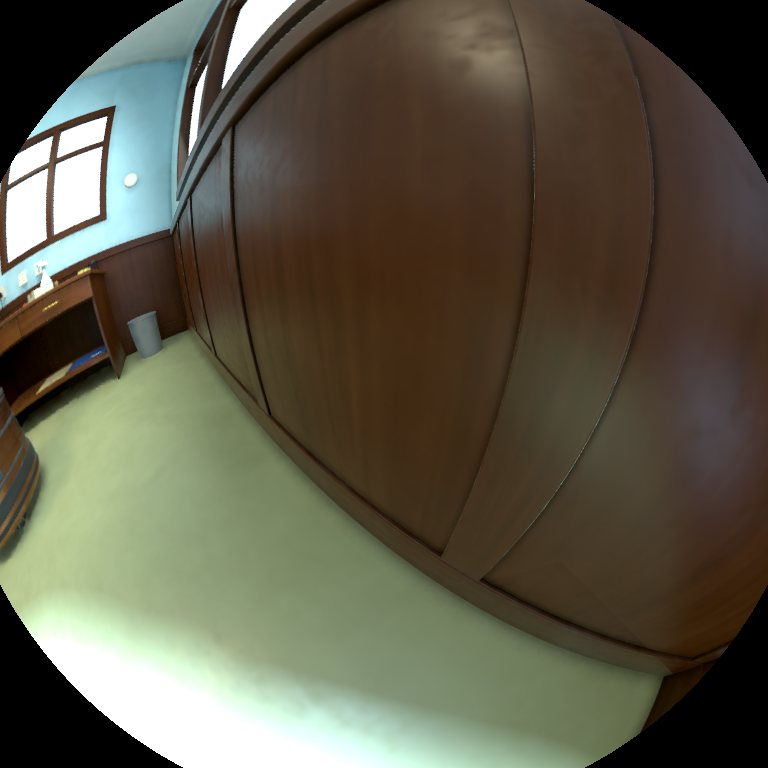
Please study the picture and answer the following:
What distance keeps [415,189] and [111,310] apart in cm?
225.5

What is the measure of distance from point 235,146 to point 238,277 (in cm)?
28.1

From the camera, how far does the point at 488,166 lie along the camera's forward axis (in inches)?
4.47

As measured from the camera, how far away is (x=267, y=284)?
368 millimetres

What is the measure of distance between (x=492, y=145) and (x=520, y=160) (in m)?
0.021

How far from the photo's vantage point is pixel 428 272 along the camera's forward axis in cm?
18.0

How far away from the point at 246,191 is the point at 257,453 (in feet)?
2.057

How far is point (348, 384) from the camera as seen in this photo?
31.3 cm

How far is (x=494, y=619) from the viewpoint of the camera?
291mm

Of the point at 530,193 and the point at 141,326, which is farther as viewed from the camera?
the point at 141,326

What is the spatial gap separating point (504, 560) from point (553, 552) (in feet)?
0.243

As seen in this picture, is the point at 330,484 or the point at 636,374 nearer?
the point at 636,374

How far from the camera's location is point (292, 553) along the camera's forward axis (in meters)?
0.416

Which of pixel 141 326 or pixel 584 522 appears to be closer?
pixel 584 522

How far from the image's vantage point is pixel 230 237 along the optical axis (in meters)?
0.400

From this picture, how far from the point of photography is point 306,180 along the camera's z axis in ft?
0.720

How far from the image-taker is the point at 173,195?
1.043m

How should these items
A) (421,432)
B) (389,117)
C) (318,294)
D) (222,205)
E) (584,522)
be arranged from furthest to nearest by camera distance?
(222,205), (318,294), (421,432), (584,522), (389,117)

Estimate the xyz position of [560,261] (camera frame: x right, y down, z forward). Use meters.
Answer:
(0.096, -0.067, 0.108)

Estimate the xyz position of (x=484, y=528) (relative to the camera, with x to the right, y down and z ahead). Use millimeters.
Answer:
(106, 153, 233)

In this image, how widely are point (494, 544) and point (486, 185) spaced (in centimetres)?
32.5

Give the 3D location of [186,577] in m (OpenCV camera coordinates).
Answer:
(-0.403, 0.395, 0.317)

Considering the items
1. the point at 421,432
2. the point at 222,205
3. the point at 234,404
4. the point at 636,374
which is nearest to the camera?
the point at 636,374
